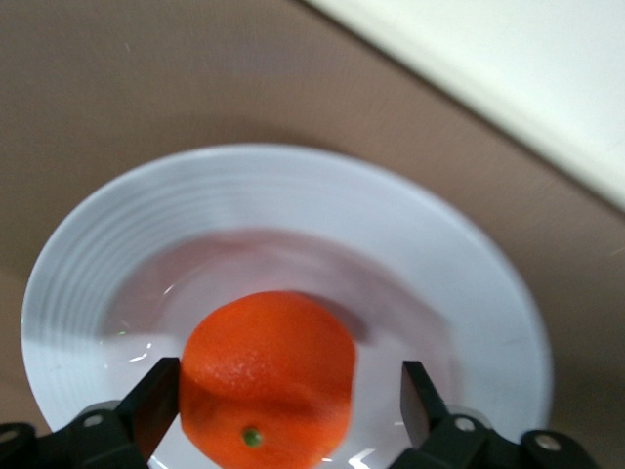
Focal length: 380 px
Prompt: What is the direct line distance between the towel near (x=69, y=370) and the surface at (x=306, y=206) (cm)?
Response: I don't see the towel anywhere in the frame.

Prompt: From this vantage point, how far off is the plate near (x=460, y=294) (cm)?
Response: around 14.0 cm

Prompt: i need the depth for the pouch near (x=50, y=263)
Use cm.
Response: I can't tell, because I don't see any pouch.

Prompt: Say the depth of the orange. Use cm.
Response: around 13.0 cm

